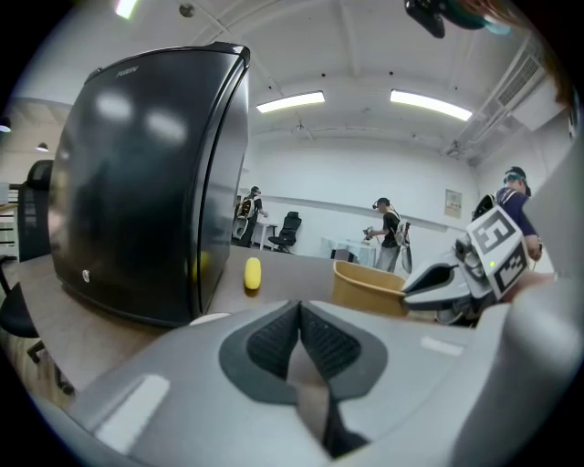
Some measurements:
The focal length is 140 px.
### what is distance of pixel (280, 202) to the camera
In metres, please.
3.738

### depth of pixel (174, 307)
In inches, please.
6.0

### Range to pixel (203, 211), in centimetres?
18.1

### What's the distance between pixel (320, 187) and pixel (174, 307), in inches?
134.2

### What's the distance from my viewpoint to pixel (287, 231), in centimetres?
343.7

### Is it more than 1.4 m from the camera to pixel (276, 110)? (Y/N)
Y

